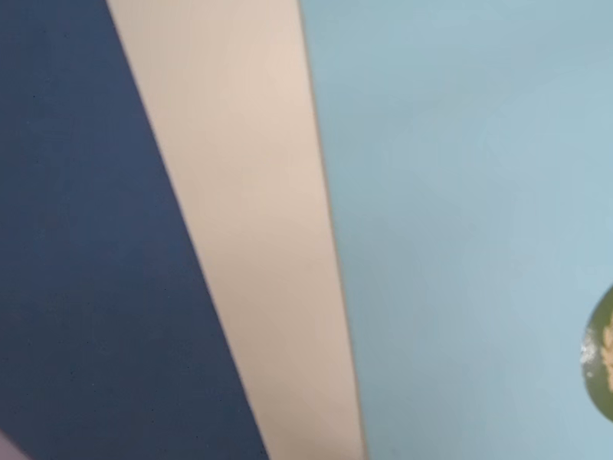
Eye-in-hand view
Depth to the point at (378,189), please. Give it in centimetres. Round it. approximately 8 cm
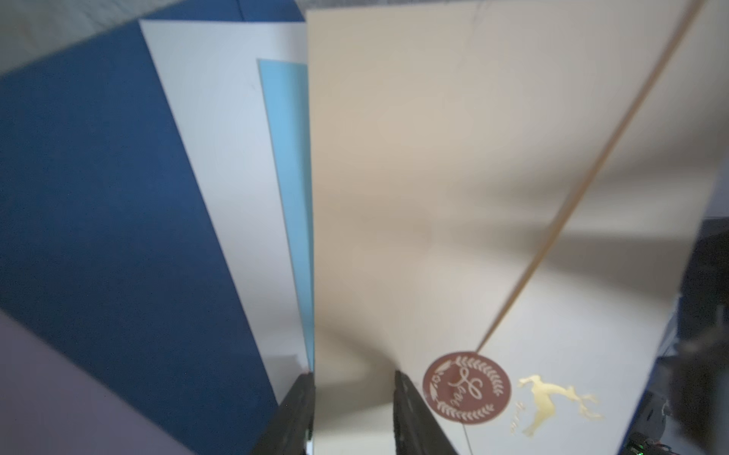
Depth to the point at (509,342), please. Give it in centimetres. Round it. approximately 10 cm
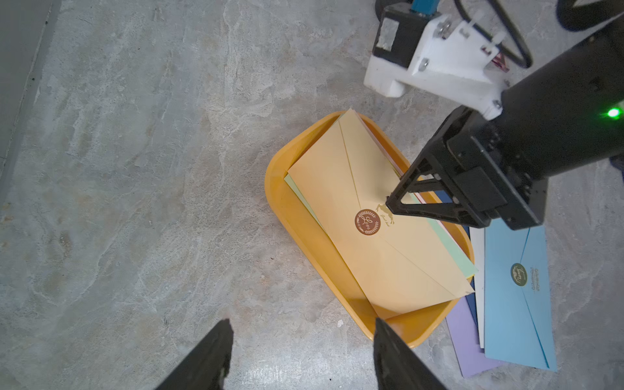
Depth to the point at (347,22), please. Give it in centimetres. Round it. approximately 38 cm
